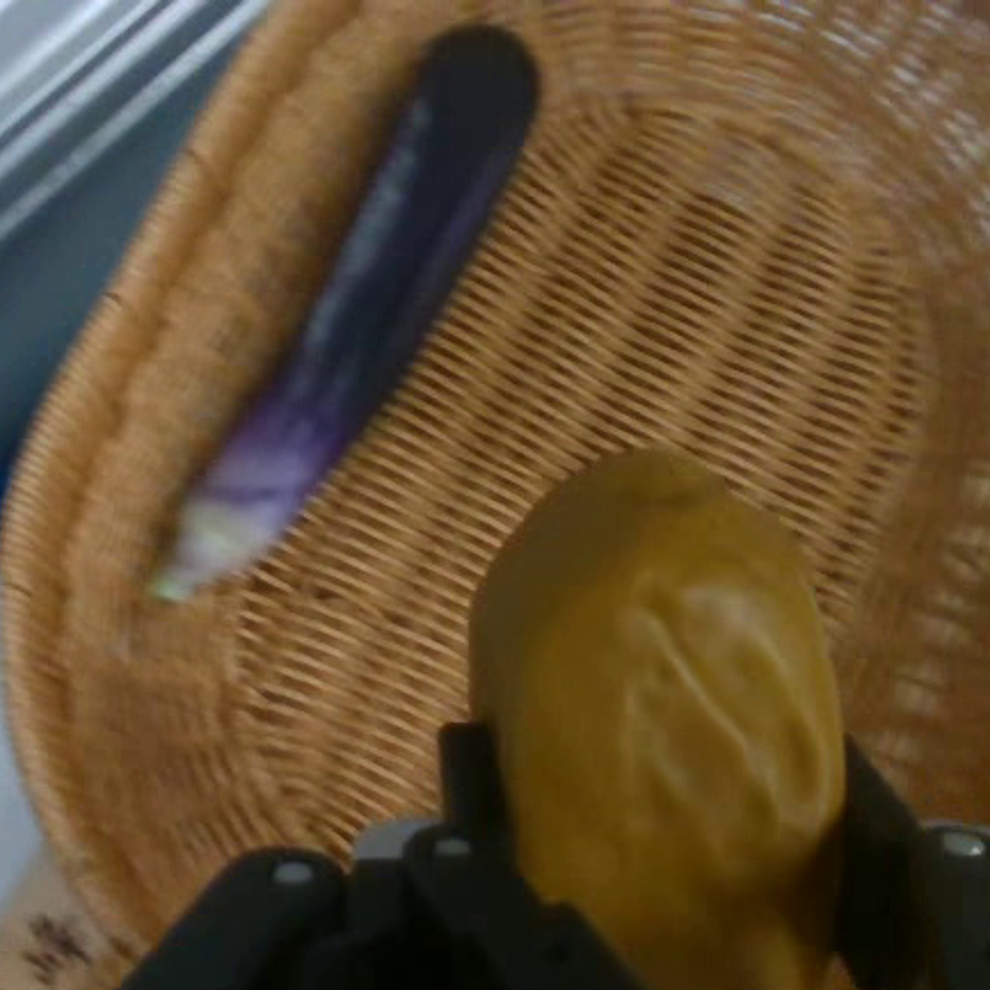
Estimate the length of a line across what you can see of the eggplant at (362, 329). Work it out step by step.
Physical span ≈ 3.4 cm
Opposite edges: (314, 304), (413, 357)
Span in pixels = √((413 - 314)² + (357 - 304)²) = 112 px
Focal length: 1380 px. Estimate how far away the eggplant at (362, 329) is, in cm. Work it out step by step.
Depth = focal length · physical span / span in pixels = 1380 · 3.4 / 112 = 41.9 cm
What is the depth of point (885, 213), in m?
0.44
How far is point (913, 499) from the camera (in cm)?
41.3
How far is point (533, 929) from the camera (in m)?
0.11
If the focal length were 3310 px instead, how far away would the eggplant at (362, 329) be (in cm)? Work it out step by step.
Depth = focal length · physical span / span in pixels = 3310 · 3.4 / 112 = 100.5 cm
